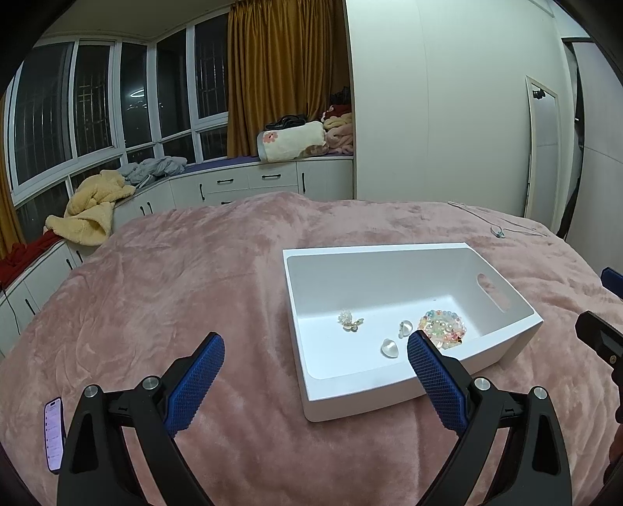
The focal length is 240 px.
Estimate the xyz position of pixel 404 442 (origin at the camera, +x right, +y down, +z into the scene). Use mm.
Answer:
(91, 174, 180)

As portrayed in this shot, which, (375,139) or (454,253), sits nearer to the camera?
(454,253)

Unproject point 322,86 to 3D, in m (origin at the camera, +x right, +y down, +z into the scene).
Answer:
(0.064, -1.416, 1.461)

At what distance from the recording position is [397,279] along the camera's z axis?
0.319 metres

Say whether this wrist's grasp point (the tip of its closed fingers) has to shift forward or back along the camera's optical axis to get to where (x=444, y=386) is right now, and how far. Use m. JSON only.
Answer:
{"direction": "back", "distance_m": 0.060}

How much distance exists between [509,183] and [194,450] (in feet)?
5.837

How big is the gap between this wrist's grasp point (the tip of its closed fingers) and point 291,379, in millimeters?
139

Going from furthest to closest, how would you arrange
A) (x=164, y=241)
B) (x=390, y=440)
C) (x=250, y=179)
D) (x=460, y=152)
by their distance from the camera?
1. (x=250, y=179)
2. (x=460, y=152)
3. (x=164, y=241)
4. (x=390, y=440)

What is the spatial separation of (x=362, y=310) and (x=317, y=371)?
117 millimetres

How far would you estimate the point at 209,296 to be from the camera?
1.029 ft

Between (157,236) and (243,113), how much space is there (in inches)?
63.24

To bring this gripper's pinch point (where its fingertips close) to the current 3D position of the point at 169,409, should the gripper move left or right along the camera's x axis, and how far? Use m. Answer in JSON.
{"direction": "left", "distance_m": 0.046}

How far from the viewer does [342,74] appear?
144.7 centimetres

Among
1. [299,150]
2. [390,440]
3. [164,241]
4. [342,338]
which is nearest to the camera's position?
[390,440]

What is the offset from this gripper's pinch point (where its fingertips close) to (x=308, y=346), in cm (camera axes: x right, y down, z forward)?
(-0.6, 6.2, 15.7)

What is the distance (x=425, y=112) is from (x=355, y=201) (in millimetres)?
746

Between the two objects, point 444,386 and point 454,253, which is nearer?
point 444,386

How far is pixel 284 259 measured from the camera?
0.262 m

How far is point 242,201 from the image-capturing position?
66.4 cm

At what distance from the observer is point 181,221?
65.9 centimetres

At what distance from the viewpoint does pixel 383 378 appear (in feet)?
0.477

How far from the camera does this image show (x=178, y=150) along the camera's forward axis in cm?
202.3

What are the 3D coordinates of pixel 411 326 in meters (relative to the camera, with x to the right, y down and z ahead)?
(0.135, 0.079, 0.304)

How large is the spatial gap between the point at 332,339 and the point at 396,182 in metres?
1.101

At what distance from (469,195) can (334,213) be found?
3.439 ft

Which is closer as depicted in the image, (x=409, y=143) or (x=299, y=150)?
(x=409, y=143)

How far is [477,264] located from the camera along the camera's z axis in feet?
0.995
